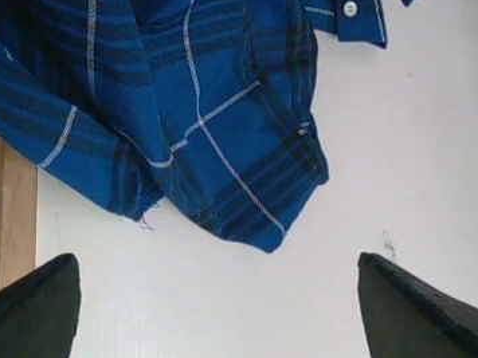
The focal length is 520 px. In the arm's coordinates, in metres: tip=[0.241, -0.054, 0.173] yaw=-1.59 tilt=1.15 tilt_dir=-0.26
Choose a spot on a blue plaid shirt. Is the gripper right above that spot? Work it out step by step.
Blue plaid shirt: pixel (85, 10)
Where the gripper would land: (85, 291)
Gap right in the picture ≈ -0.029 m
Gap up in the picture ≈ 0.105 m
Picture right, in the arm's axes = (cos(yaw), sin(yaw)) = (cos(-1.59), sin(-1.59)) = (-0.019, -1.000)
Picture up, in the arm's axes = (-sin(yaw), cos(yaw)) = (1.000, -0.019)
Move = gap right × picture right + gap up × picture up = -0.029 × (-0.019, -1.000) + 0.105 × (1.000, -0.019) = (0.106, 0.027) m
Goal = tip + move = (0.241, -0.054) + (0.106, 0.027) = (0.347, -0.027) m
Distance to move = √(0.106² + 0.027²) = 0.109 m
Lined up (within 0.02 m)? 0.109 ≥ 0.02, so no
